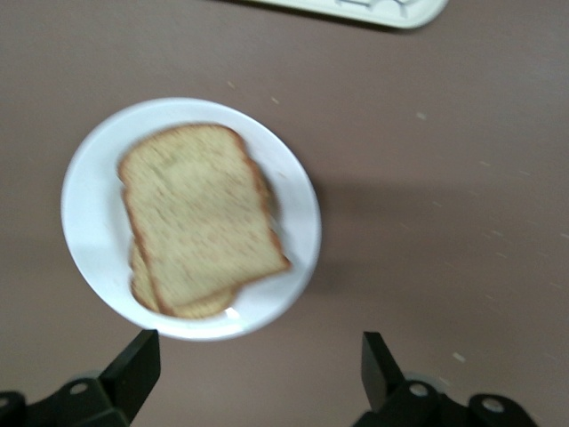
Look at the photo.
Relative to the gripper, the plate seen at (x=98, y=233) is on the left.
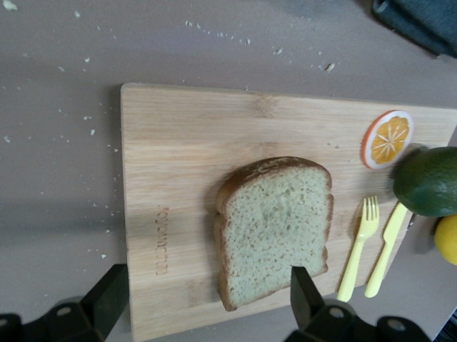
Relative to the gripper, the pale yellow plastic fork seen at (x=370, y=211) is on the right.
